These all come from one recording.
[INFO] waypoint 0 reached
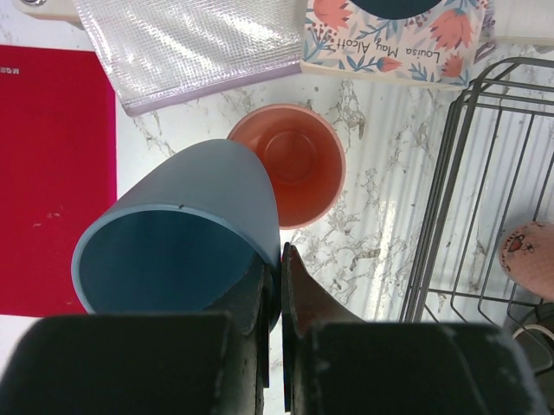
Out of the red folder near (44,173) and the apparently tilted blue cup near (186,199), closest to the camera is the apparently tilted blue cup.
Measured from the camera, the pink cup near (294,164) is 14 inches away.
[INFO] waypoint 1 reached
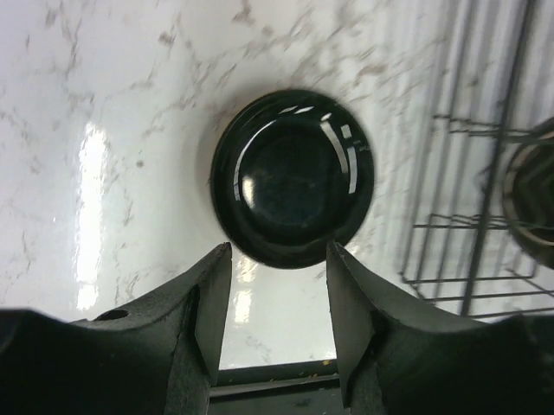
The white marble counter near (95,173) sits 10 inches from the camera.
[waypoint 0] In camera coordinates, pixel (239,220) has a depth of 4 inches.
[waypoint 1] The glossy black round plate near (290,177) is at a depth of 12 inches.
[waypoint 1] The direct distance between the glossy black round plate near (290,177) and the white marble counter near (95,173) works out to 6 inches.
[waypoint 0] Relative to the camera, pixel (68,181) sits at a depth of 15 inches.
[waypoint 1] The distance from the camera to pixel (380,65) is 12 inches.
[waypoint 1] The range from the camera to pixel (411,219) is 14 inches.
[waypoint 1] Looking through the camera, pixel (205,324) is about 4 inches away.
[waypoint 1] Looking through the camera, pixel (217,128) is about 11 inches away.
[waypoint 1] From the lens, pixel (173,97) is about 10 inches away.
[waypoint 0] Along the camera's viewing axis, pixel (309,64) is 10 inches out.
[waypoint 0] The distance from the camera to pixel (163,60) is 12 inches.
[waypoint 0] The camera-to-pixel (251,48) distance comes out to 11 inches.
